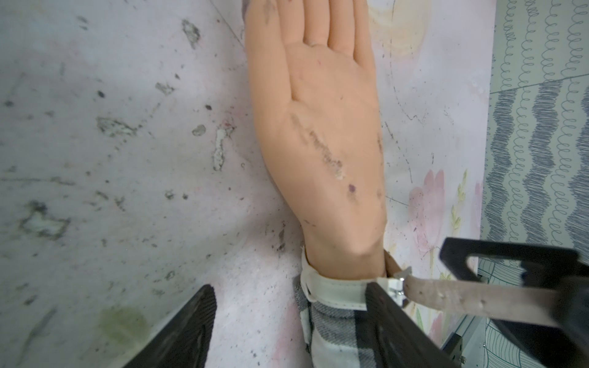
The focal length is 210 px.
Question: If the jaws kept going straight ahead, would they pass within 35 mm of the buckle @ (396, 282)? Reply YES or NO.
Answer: NO.

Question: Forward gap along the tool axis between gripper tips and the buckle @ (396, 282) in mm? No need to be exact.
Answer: 9

